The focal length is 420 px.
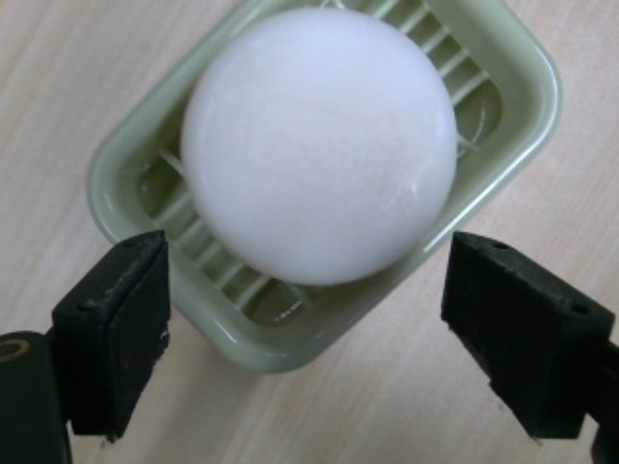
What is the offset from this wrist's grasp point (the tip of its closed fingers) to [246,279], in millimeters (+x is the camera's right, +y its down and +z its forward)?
(-20, 8, 26)

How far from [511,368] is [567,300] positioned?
17 mm

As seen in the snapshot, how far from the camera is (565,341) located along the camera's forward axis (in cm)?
7.0

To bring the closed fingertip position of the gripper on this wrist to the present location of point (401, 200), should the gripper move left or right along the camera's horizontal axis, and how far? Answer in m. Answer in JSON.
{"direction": "right", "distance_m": 0.023}

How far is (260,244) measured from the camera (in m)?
0.104

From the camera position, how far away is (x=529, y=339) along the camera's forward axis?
0.251 ft

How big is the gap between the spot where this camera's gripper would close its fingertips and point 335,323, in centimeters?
2.5

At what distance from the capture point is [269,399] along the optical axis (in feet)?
0.502

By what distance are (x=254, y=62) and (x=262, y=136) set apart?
0.060ft

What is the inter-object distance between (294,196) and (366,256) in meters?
0.023

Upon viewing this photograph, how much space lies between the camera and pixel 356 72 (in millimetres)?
102

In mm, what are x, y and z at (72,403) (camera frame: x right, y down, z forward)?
(-39, 28, 66)

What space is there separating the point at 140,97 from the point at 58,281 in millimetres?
71

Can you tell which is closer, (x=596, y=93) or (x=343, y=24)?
(x=343, y=24)

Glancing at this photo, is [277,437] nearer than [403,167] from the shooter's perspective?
No

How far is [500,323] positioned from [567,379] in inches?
0.57

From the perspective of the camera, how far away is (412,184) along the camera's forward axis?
4.11 inches

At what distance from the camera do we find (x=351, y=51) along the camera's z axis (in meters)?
0.103

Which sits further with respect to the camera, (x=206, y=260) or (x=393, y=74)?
(x=206, y=260)

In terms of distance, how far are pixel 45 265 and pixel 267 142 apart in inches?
3.88

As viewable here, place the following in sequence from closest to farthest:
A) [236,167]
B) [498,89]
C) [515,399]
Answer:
[515,399]
[236,167]
[498,89]

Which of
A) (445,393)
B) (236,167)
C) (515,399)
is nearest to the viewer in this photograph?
(515,399)

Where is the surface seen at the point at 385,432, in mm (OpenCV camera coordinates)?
(28, 74, 158)

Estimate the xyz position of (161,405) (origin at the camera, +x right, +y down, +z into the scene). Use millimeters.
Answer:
(-54, 64, 149)

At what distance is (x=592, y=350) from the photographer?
0.071m

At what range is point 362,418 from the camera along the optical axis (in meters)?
0.157

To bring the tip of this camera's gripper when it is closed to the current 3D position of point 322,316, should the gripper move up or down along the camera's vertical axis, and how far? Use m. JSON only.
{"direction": "down", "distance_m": 0.018}
